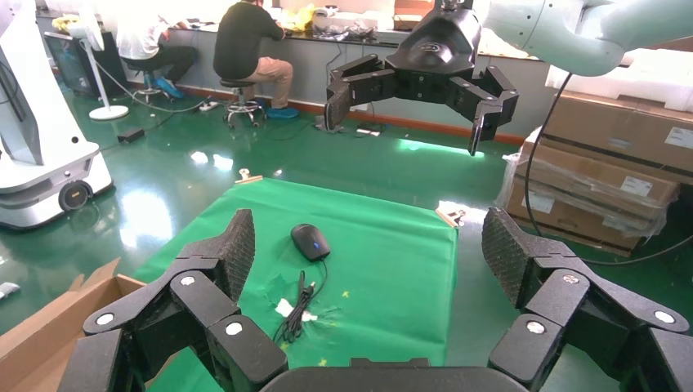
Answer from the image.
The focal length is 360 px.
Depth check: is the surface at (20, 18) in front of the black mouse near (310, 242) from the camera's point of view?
no
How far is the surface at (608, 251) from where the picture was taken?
Maybe 196 cm.
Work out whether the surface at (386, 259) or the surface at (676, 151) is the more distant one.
Looks like the surface at (676, 151).
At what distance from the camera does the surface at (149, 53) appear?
350 cm.
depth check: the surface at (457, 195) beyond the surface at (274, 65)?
no
